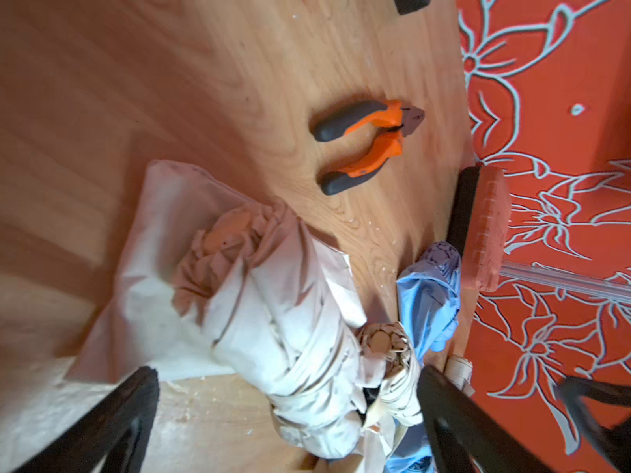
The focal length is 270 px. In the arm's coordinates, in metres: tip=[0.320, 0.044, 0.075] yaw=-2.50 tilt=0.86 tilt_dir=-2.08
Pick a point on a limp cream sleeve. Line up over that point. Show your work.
Limp cream sleeve: pixel (133, 287)
Where the gripper would land: (260, 360)
Gap right in the picture ≈ -0.033 m
Gap up in the picture ≈ 0.029 m
Picture right, in the arm's axes = (cos(yaw), sin(yaw)) = (cos(-2.50), sin(-2.50)) = (-0.801, -0.598)
Picture up, in the arm's axes = (-sin(yaw), cos(yaw)) = (0.598, -0.801)
Move = gap right * picture right + gap up * picture up = -0.033 * (-0.801, -0.598) + 0.029 * (0.598, -0.801) = (0.044, -0.003) m
New position = tip + move = (0.320, 0.044) + (0.044, -0.003) = (0.364, 0.041) m
Length of the move = sqrt(0.044^2 + (-0.003)^2) = 0.044 m
Lined up before moving (within 0.02 m)? 0.044 >= 0.02, so no
